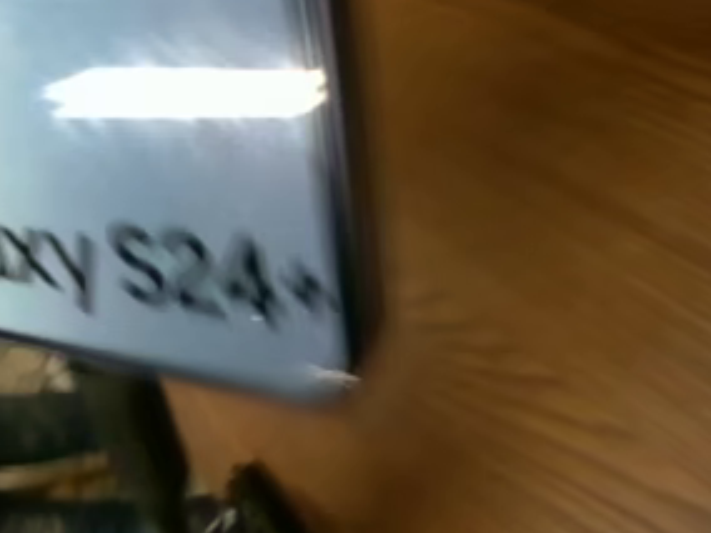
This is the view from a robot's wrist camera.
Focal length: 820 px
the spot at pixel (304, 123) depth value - 68 millimetres
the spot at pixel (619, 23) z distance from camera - 412 millimetres
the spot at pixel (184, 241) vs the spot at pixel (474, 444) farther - the spot at pixel (474, 444)
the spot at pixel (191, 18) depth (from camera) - 67 millimetres
